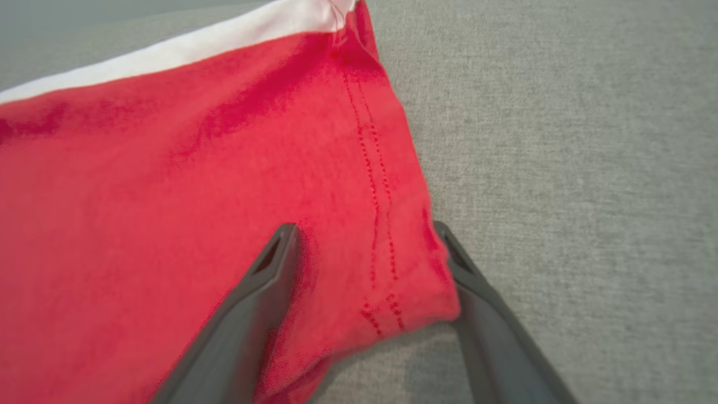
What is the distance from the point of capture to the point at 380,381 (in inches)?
3.33

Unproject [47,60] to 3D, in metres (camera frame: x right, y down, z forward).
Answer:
(-0.221, -0.101, 0.212)

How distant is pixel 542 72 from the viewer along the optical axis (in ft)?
0.432

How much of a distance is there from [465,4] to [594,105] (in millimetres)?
91

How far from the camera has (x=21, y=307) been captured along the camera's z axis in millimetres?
103

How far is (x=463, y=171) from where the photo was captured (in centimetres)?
11.2

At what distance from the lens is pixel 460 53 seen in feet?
0.477

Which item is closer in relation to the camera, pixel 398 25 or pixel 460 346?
pixel 460 346

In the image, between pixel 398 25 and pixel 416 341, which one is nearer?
pixel 416 341

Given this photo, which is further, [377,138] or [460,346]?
[377,138]

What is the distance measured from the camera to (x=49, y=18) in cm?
58.2

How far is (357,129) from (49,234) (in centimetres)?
12.7

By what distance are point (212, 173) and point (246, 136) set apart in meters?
0.020

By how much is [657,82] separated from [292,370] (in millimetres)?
165

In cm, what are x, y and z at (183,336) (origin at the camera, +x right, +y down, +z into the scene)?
(-5.3, 4.0, 9.3)

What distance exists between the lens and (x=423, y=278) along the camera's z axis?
0.085 metres

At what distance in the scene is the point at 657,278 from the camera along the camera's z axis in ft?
0.286

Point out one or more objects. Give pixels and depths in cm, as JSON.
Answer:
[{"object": "shorts", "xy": [164, 202], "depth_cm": 11.8}]
